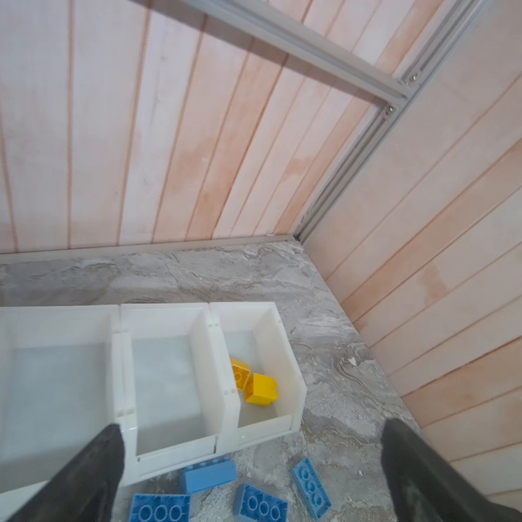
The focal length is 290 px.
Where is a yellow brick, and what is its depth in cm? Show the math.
Location: (259, 390)
Edge pixels: (245, 386), (276, 393)
Apparent size = sqrt((276 - 245)^2 + (393 - 386)^2) = 32 px
Actual size ≈ 4.8 cm
Distance from the camera = focal length * actual size / apparent size = 290 * 4.8 / 32 = 43.5 cm
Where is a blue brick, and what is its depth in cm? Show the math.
Location: (213, 473)
Edge pixels: (179, 482), (236, 467)
Apparent size = sqrt((236 - 179)^2 + (482 - 467)^2) = 59 px
Actual size ≈ 6.8 cm
Distance from the camera = focal length * actual size / apparent size = 290 * 6.8 / 59 = 33.4 cm
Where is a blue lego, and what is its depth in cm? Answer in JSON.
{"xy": [254, 504], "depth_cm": 36.2}
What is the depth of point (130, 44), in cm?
34.2
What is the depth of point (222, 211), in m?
0.625
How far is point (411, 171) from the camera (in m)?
0.611
